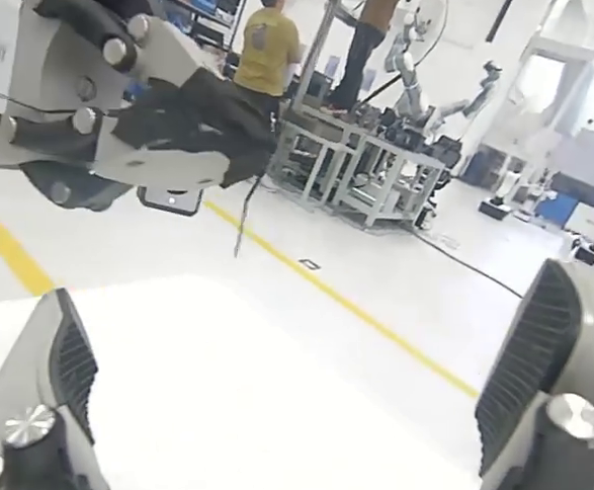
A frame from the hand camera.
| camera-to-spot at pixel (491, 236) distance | 5.6 m |
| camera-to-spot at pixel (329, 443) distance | 0.5 m |
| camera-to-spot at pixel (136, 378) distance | 0.5 m |
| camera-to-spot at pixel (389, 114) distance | 4.2 m |
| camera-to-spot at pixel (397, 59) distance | 3.8 m |
